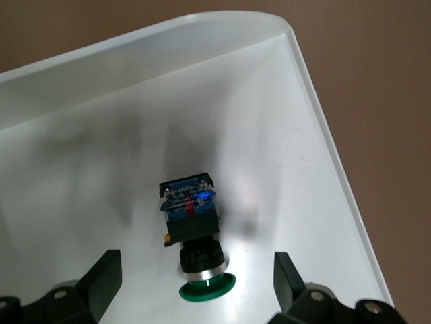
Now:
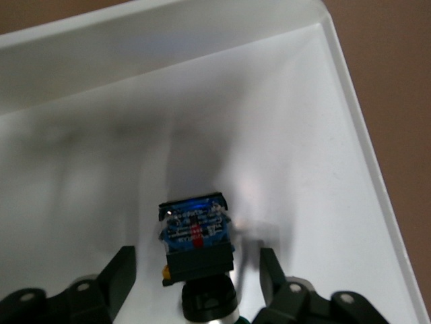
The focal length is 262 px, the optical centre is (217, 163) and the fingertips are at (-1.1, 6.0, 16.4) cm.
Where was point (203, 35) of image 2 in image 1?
[189, 48]
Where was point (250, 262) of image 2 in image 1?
[235, 231]
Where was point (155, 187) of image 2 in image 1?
[156, 173]
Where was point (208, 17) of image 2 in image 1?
[192, 35]
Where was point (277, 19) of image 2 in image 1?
[249, 32]
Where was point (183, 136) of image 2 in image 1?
[177, 130]
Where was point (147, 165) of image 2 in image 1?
[148, 155]
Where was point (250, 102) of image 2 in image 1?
[230, 100]
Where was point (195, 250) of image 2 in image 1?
[189, 218]
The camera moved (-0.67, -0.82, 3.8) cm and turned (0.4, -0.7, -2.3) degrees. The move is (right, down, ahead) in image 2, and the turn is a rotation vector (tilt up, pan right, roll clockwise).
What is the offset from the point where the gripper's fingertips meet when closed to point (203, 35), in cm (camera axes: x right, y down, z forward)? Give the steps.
In image 1: (189, 48)
Lens distortion: small
Corrected for the turn = (189, 48) rotated by (-0.4, 0.7, 2.3) degrees = (197, 49)
Shift in y = 49 - 35 = 14 px
Pixels from centre = 49 - 163 = -114 px
Depth = (focal length * move down - pixels from centre * move ahead) / shift = (262 * (-0.82) - (-114) * 3.8) / 14 = (-214.84 - (-433.2)) / 14 = 218.36 / 14 = 15.6 cm
Right of the camera = (x - centre x) * depth / focal length = (203 - 217) * 15.6 / 262 = -0.8 cm
Down from the camera = (y - centre y) * depth / focal length = (35 - 163) * 15.6 / 262 = -7.6 cm
From the fingertips = (right, down, depth) - fingertips = (-0.8, -7.6, 15.6) - (-1.1, 6.0, 16.4) = (0.3, -13.6, -0.8) cm
If I closed now, would that point be between the fingertips? no
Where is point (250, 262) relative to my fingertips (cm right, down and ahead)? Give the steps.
In image 1: (235, 231)
Lens distortion: small
Corrected for the turn = (235, 231) rotated by (-0.4, 0.7, 2.3) degrees = (235, 234)
Shift in y = 234 - 262 = -28 px
Pixels from centre = 234 - 163 = 71 px
Depth = (focal length * move down - pixels from centre * move ahead) / shift = (262 * (-0.82) - 71 * 3.8) / (-28) = (-214.84 - 269.8) / (-28) = -484.64 / (-28) = 17.3 cm
Right of the camera = (x - centre x) * depth / focal length = (250 - 217) * 17.3 / 262 = 2.2 cm
Down from the camera = (y - centre y) * depth / focal length = (262 - 163) * 17.3 / 262 = 6.5 cm
From the fingertips = (right, down, depth) - fingertips = (2.2, 6.5, 17.3) - (-1.1, 6.0, 16.4) = (3.3, 0.5, 0.9) cm
If I closed now, would that point be between the fingertips? maybe
